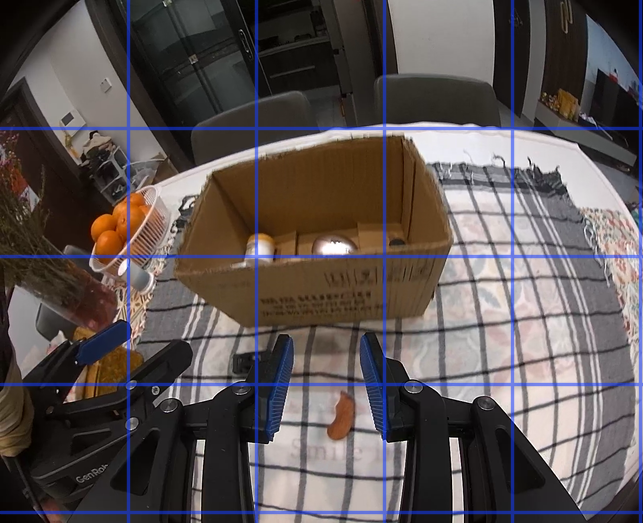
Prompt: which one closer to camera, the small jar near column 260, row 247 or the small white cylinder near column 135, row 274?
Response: The small jar.

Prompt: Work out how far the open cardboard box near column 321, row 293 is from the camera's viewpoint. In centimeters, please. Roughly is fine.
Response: 22 cm.

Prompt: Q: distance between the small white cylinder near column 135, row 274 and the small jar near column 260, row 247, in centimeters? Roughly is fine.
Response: 28 cm.

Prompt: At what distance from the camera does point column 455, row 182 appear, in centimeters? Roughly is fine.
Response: 38 cm.

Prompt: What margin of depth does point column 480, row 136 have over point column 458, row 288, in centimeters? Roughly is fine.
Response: 16 cm.

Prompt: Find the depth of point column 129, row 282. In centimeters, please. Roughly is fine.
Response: 37 cm.

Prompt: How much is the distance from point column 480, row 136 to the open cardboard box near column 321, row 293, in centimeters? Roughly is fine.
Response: 57 cm.

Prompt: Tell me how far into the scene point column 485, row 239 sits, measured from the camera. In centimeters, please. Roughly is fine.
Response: 31 cm.

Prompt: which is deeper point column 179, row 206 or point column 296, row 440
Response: Point column 179, row 206.

